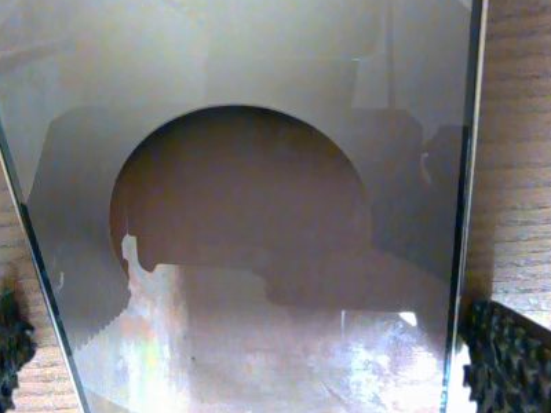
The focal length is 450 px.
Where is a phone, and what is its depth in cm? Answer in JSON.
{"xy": [226, 64], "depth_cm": 7.0}
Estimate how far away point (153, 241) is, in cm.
8.5
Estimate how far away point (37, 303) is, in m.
0.10
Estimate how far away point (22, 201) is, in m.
0.08
